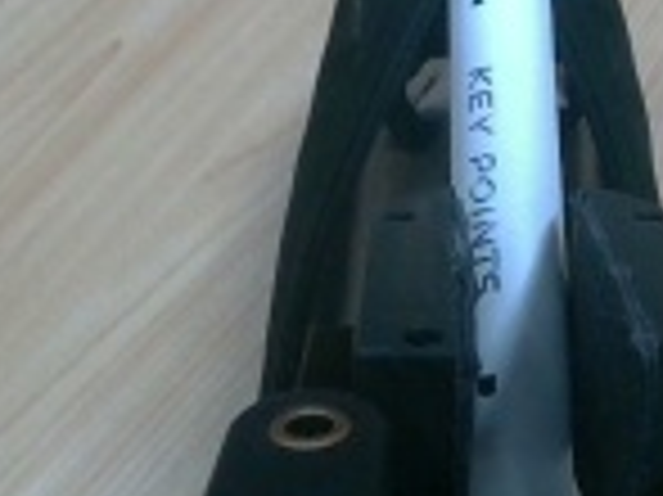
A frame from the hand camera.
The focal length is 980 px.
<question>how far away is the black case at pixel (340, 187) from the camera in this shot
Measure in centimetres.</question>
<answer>18.4 cm</answer>
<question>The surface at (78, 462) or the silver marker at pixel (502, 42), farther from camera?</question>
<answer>The surface at (78, 462)</answer>
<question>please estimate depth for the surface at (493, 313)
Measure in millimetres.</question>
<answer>98 mm</answer>
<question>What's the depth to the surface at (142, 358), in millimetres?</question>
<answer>250 mm</answer>
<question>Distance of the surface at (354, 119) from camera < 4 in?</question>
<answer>No</answer>
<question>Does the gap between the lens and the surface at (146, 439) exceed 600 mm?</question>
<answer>No</answer>
